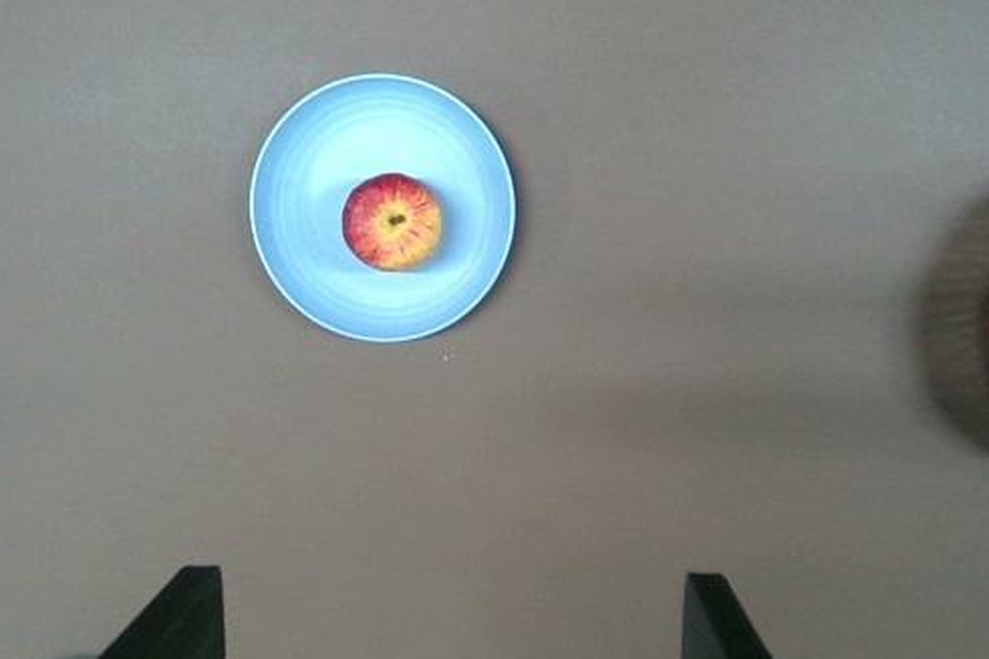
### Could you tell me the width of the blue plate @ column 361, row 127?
Approx. 19.9 cm.

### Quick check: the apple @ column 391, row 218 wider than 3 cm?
Yes.

